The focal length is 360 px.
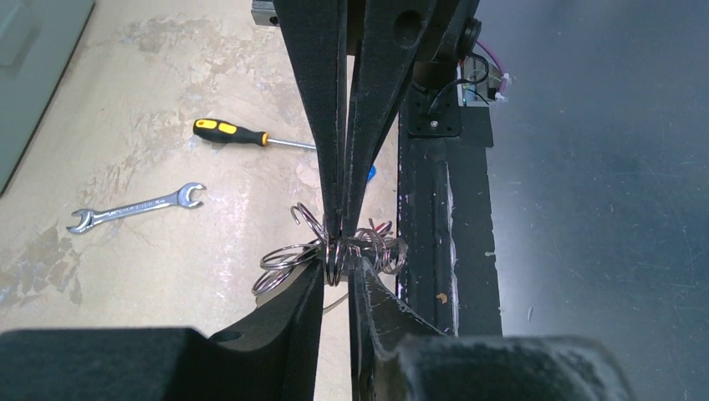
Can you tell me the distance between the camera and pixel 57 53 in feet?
1.767

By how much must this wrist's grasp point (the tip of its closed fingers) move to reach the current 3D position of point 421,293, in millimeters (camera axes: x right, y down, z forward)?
(77, 76, 252)

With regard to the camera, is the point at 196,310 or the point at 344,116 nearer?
the point at 344,116

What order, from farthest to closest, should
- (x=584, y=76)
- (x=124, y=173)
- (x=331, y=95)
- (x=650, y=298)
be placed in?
(x=584, y=76) > (x=124, y=173) > (x=650, y=298) > (x=331, y=95)

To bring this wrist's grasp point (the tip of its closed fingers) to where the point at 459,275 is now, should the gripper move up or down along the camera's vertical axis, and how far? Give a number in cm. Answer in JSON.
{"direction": "down", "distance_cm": 5.6}

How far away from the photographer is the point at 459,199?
1.450 ft

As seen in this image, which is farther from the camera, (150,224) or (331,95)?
(150,224)

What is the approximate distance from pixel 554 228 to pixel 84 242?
1.881 feet

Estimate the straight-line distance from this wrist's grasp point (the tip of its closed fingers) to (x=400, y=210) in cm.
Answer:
30.1

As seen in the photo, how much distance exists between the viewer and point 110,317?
40.3 cm

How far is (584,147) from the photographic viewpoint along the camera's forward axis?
1.529 ft

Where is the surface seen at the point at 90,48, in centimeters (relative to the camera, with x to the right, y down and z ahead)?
(-44.0, -25.4, 58.0)

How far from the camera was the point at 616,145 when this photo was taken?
466 millimetres

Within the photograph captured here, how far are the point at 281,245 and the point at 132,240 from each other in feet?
0.613

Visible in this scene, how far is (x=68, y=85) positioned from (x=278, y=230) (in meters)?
0.424

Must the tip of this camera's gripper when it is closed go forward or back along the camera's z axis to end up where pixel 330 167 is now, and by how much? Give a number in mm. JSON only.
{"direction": "back", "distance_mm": 30}

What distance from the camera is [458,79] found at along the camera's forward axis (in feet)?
1.616

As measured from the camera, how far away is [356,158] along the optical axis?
0.383 feet

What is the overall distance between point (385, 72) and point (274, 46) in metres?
0.531

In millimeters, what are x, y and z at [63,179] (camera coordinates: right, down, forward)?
(-400, -33, 480)

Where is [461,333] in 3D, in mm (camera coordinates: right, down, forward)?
(108, 138, 379)

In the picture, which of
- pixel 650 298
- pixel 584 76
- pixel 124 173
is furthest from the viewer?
pixel 584 76

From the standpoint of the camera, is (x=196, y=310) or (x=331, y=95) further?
(x=196, y=310)

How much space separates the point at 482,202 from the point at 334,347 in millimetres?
241

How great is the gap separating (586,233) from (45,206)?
0.678 meters

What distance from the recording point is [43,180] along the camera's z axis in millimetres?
479

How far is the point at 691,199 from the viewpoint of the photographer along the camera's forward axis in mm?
432
